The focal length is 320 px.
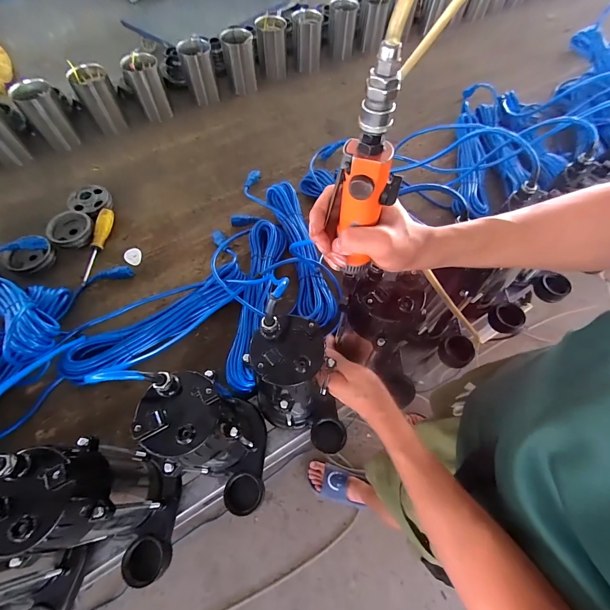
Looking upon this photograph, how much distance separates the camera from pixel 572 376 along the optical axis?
10.78 inches

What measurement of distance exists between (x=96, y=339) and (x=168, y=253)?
238 mm

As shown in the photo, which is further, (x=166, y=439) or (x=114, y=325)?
(x=114, y=325)

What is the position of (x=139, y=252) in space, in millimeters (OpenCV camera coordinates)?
(-369, -118, 704)

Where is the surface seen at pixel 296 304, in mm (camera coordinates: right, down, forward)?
(-15, -1, 605)

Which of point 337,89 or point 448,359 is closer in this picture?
point 448,359

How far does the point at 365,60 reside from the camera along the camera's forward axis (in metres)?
1.107

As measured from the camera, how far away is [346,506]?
1184mm

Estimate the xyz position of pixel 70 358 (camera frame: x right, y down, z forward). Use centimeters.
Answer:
(-40.4, 9.3, 54.4)

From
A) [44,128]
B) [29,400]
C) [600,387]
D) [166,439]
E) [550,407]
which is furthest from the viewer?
[44,128]

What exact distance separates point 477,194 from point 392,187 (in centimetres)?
60.7

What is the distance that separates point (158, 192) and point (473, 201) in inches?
30.09

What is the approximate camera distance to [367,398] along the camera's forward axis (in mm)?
436

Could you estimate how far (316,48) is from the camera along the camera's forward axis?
102.0 cm

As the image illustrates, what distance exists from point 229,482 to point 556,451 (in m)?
0.395

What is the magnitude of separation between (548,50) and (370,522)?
6.673 feet

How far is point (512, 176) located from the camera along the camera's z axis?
76.0 centimetres

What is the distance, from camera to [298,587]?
3.490ft

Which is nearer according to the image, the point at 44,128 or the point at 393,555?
the point at 44,128

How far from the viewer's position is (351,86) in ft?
3.325

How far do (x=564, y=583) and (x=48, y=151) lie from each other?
1265mm

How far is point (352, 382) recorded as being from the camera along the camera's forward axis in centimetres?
44.1

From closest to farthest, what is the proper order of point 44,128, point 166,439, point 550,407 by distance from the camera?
point 550,407, point 166,439, point 44,128
